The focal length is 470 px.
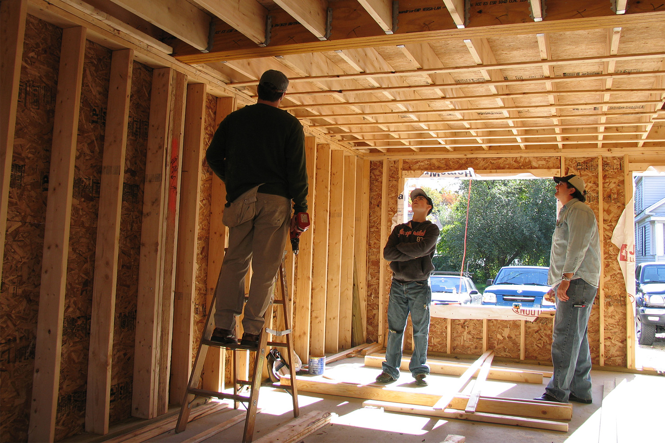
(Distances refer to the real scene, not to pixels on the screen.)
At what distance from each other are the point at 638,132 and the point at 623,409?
120 inches

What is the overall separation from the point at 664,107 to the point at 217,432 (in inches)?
201

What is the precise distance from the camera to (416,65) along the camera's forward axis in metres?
4.07

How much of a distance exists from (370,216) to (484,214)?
1494 cm

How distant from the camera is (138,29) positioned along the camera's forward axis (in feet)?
11.0

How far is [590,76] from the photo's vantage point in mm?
3713

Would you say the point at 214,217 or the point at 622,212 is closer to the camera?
the point at 214,217

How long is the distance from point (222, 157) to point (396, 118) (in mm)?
2872

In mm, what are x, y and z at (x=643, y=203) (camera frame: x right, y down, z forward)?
(12571, -743, 18969)

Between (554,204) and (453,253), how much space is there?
488 cm

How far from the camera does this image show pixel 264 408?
378 centimetres

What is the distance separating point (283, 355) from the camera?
4762 mm

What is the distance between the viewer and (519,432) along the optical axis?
345cm

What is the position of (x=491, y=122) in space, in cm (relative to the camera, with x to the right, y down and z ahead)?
(194, -120, 573)

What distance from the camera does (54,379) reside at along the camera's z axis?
273 centimetres

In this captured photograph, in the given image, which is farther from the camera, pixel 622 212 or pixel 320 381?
pixel 622 212

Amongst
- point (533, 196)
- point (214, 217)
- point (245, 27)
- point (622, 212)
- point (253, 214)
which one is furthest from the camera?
point (533, 196)

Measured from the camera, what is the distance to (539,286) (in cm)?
898

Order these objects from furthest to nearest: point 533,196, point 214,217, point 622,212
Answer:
point 533,196 > point 622,212 > point 214,217

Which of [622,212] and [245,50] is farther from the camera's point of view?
[622,212]

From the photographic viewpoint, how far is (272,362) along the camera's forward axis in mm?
4414

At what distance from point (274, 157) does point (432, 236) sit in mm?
2287

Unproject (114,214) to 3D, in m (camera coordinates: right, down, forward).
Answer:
(-1.47, -0.05, 3.16)
